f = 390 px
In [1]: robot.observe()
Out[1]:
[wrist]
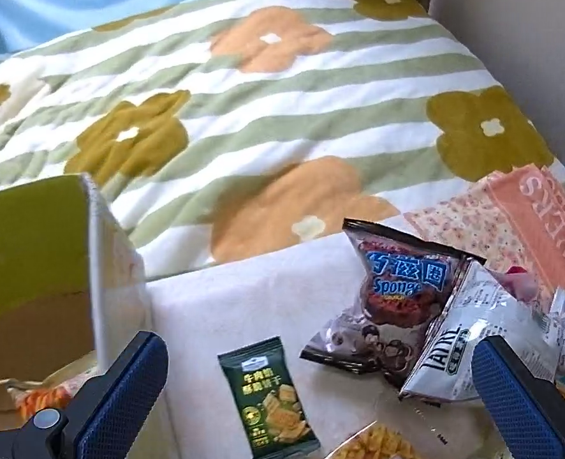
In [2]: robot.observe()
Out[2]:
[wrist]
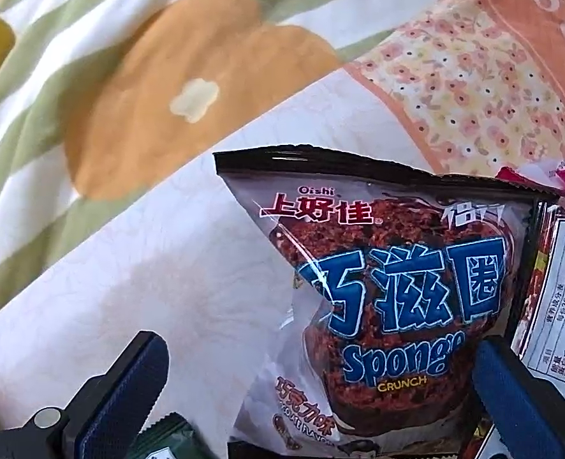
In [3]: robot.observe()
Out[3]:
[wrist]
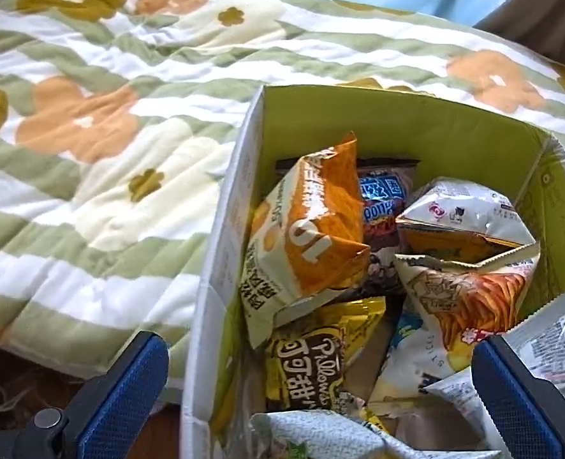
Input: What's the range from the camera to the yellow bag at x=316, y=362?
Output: 21.9cm
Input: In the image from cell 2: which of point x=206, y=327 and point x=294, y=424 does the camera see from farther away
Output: point x=206, y=327
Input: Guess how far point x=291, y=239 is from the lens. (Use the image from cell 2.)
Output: 10.7cm
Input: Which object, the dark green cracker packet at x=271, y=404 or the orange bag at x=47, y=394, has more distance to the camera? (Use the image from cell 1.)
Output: the dark green cracker packet
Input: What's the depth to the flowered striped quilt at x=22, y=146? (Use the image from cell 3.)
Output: 56.3cm
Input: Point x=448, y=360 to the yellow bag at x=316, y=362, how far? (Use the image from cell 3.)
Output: 8.8cm
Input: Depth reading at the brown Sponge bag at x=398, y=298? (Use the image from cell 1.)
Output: 25.4cm
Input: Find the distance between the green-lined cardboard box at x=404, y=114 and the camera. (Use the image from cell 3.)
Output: 28.1cm
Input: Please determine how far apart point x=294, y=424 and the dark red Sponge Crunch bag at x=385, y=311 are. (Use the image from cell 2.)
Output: 5.0cm
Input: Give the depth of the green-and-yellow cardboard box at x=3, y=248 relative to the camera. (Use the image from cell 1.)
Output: 27.0cm
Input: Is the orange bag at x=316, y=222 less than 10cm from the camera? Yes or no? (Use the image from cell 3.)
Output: no
